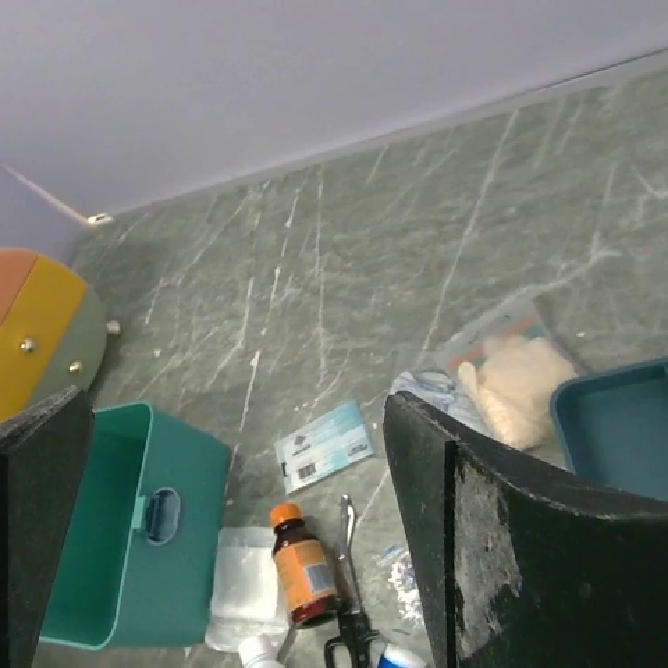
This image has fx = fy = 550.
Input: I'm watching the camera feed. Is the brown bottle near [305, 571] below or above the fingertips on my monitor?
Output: below
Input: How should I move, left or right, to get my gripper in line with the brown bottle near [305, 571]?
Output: right
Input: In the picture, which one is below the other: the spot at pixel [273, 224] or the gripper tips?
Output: the gripper tips
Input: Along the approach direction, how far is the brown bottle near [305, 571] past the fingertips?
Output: about 5.1 cm
